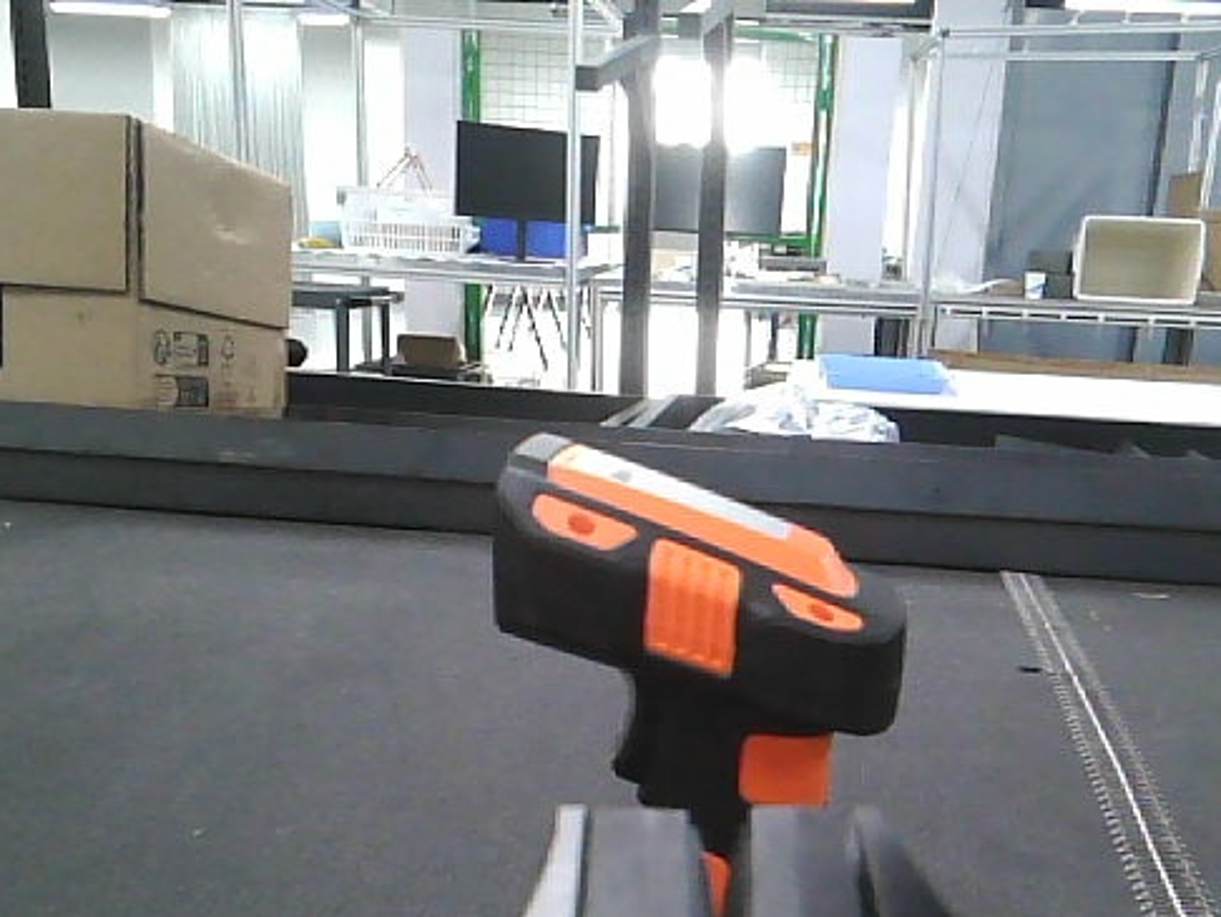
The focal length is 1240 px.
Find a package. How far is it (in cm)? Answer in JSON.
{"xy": [101, 262], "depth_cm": 93.8}
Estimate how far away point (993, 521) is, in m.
0.887
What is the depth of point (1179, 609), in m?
0.820
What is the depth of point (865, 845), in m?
0.110
